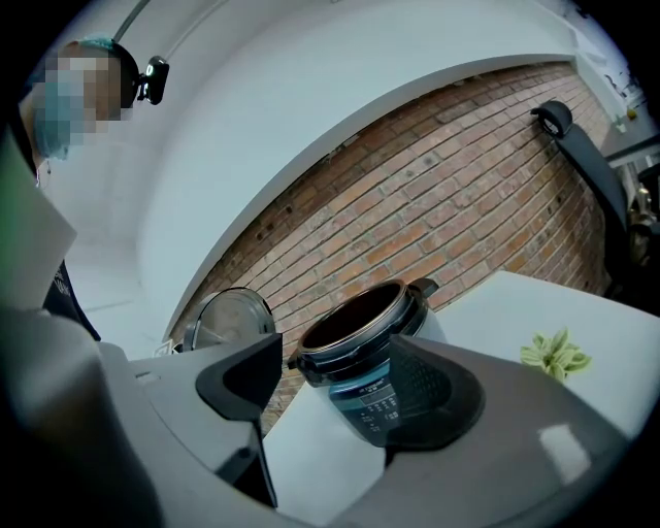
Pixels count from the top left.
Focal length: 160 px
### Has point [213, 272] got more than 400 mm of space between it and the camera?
Yes.

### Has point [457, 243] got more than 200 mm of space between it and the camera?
Yes.

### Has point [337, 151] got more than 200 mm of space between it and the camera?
Yes.

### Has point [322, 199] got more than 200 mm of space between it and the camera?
Yes.

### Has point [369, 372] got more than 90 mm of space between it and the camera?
Yes.

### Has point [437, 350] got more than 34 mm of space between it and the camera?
Yes.

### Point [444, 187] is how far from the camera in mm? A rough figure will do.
430 mm.

